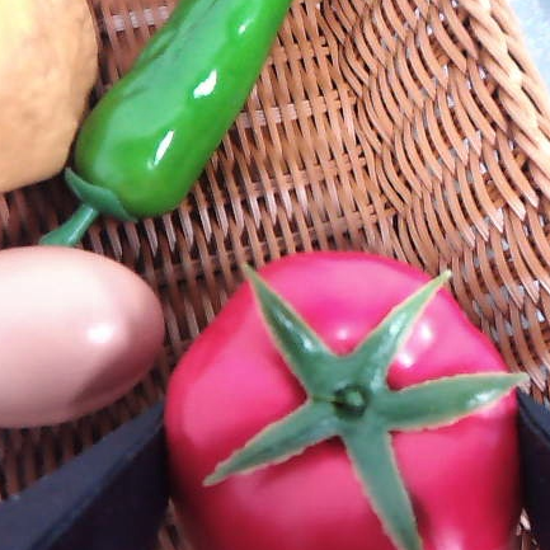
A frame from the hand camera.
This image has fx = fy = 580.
Question: Is the TCP nearer the yellow-orange fruit located at (0, 74) or the pale pink fruit located at (38, 335)? Format: JSON
Answer: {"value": "pale pink fruit"}

Question: Is the TCP nearer the green pepper located at (191, 88) or the tomato located at (349, 476)? Format: JSON
Answer: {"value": "tomato"}

Question: Which way should you move, and how far in each direction, so you point directly at the wicker basket located at (438, 134)? Measure in centimeters. Format: JSON Count right and down as positive.
Answer: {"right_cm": 2.5, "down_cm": -5.0}

Question: Looking down the gripper's axis, how far ahead of the tips is the wicker basket located at (438, 134)? Measure in centimeters. Format: JSON
Answer: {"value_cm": 6.3}

